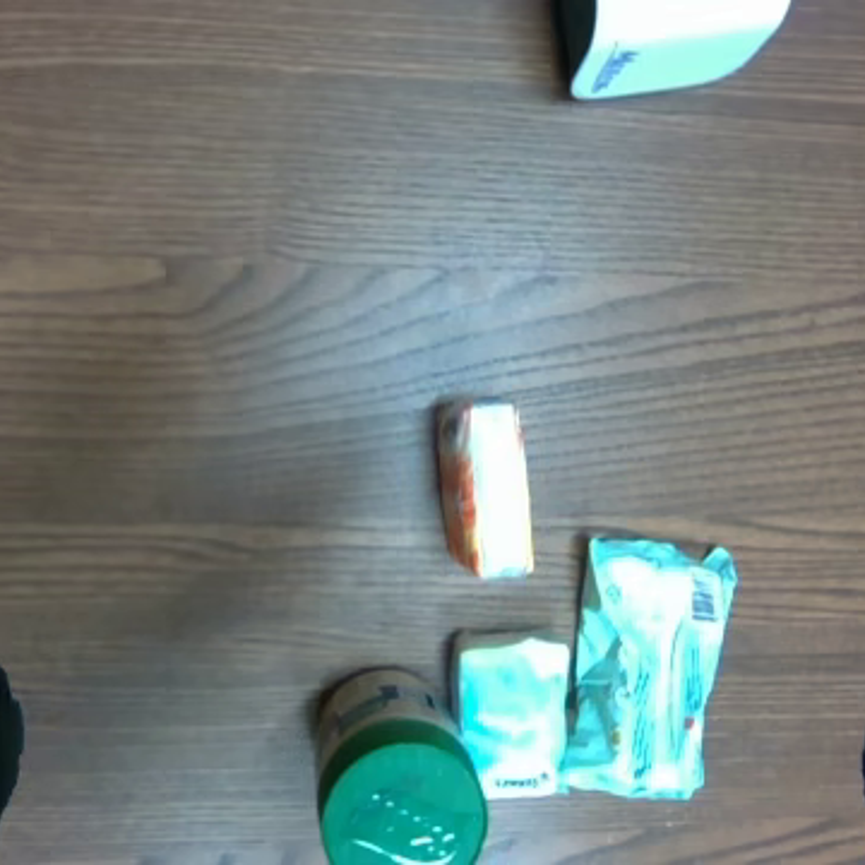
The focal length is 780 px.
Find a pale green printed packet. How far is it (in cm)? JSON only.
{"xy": [654, 592], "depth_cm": 37.1}
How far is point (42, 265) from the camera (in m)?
0.35
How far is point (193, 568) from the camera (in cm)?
36.7
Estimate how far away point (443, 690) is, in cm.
38.5
